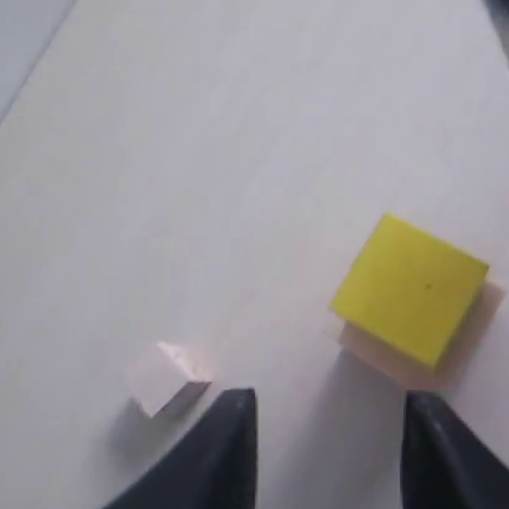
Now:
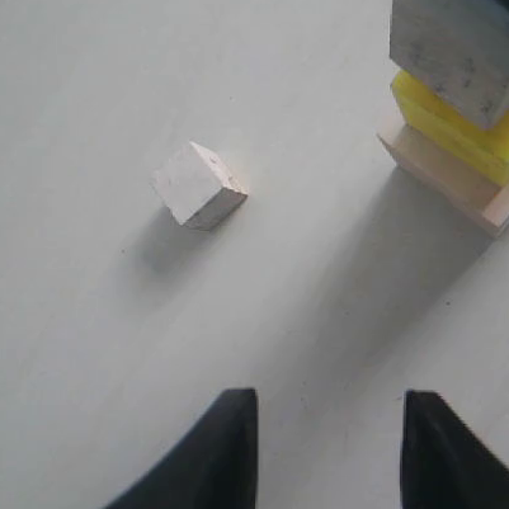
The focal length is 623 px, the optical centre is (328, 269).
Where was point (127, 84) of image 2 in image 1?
[96, 288]
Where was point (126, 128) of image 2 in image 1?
[95, 328]
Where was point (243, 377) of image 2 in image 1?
out of view
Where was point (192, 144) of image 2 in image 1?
[158, 344]
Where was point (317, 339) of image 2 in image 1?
out of view
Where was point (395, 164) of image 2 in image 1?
[341, 347]
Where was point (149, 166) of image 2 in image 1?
[117, 361]
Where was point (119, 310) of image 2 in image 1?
[90, 504]
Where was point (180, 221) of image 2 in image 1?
[149, 414]
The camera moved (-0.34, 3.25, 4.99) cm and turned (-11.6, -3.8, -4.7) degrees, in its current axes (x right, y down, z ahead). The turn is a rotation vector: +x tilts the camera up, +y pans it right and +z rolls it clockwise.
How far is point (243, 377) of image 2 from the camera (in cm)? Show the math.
Same point in image 1: out of view, so can't triangulate
Depth by eye ≈ 42.5 cm
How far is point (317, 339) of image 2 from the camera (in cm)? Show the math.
Same point in image 1: out of view, so can't triangulate
Depth by eye ≈ 41.3 cm
